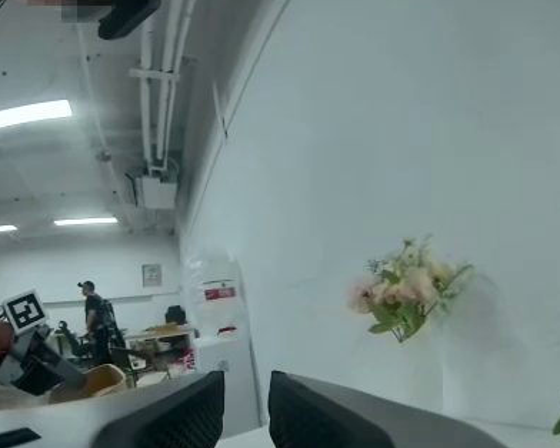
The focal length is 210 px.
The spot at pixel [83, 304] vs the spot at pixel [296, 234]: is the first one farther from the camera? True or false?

True.

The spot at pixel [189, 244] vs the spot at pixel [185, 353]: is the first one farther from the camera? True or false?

False.

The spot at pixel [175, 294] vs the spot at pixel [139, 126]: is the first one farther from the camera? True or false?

True.

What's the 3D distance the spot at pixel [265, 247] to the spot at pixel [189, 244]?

Somewhere around 2.58 meters.

